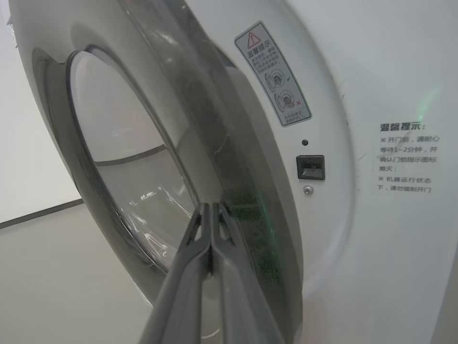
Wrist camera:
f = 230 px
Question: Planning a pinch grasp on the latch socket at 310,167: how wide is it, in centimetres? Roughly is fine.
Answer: Something like 2 centimetres.

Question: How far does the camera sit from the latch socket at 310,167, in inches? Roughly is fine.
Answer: 7 inches.

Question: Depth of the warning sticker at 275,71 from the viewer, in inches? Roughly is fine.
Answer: About 7 inches from the camera.

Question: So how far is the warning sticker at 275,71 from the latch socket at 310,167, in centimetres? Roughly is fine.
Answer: My estimate is 8 centimetres.

